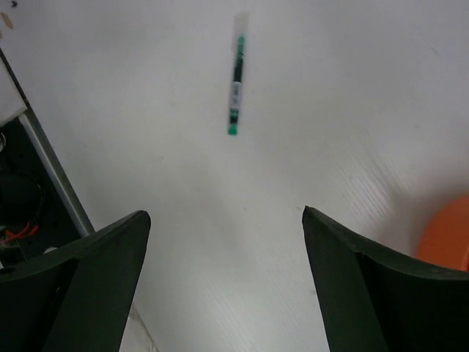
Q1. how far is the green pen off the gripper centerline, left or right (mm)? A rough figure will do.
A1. That's 14 millimetres to the right.

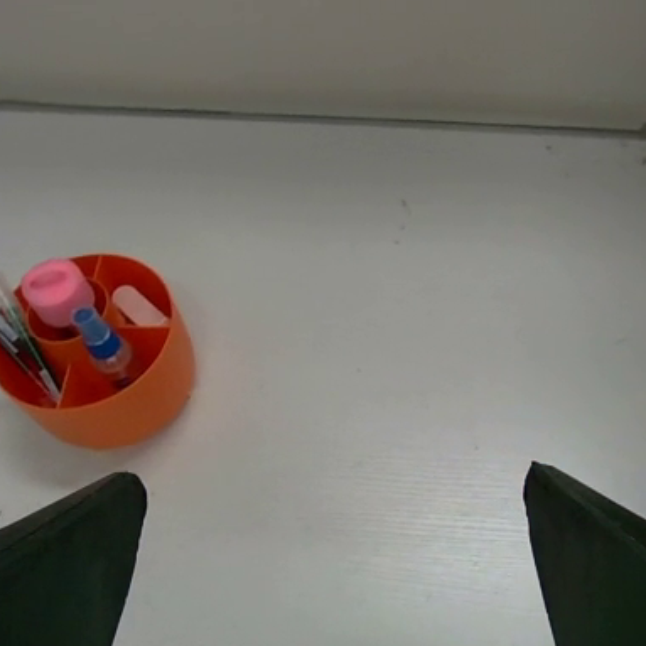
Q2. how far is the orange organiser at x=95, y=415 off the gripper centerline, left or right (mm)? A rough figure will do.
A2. That's 186 millimetres to the left.

